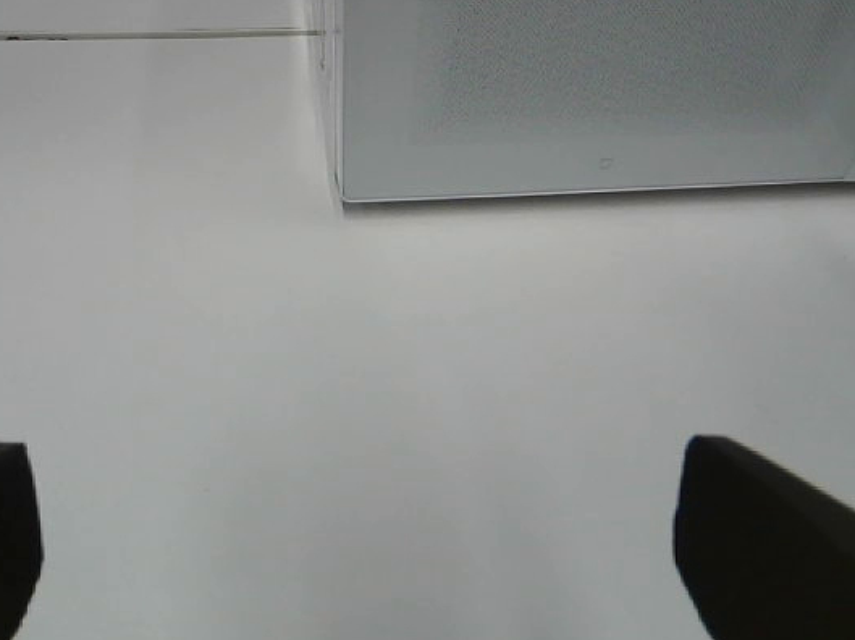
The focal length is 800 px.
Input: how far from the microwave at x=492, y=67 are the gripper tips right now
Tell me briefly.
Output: Straight-line range from the fingertips to the microwave at x=492, y=67: 0.350m.
